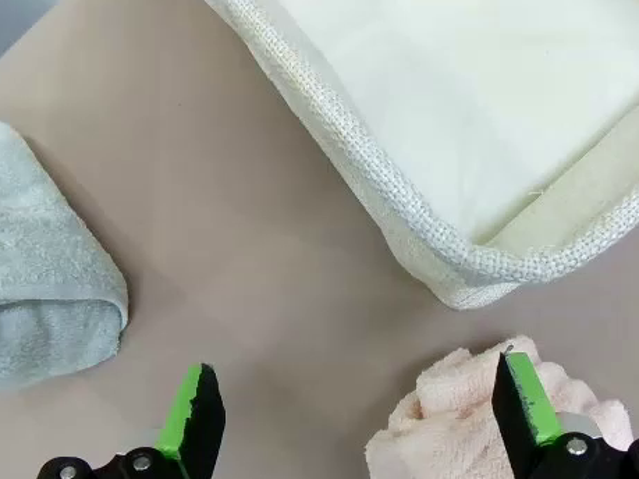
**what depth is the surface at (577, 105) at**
The depth is 8.9 in.

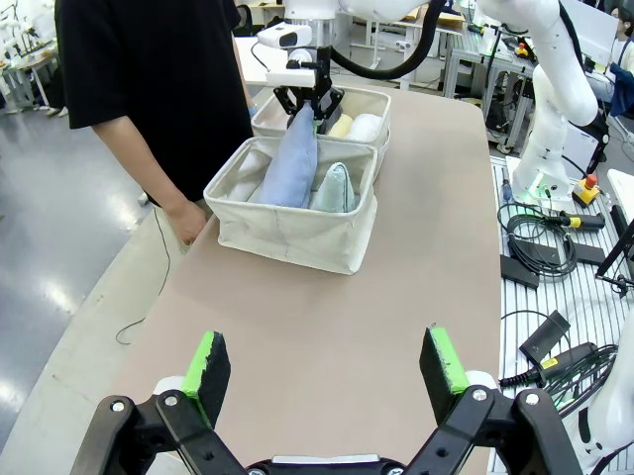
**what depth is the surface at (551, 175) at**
The depth is 35.4 in.

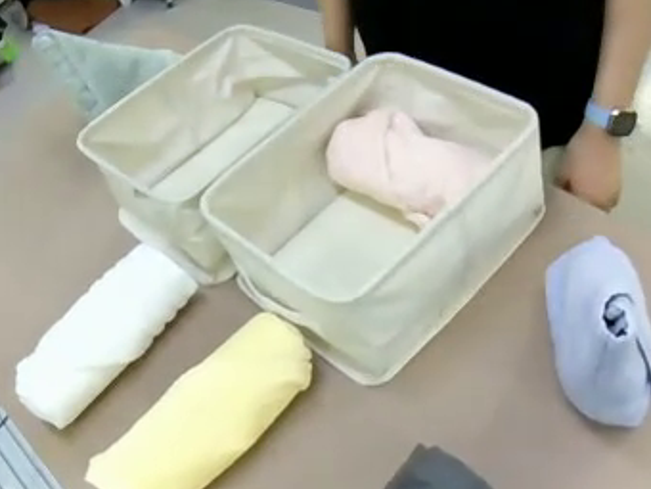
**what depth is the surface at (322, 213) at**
The depth is 31.5 in.

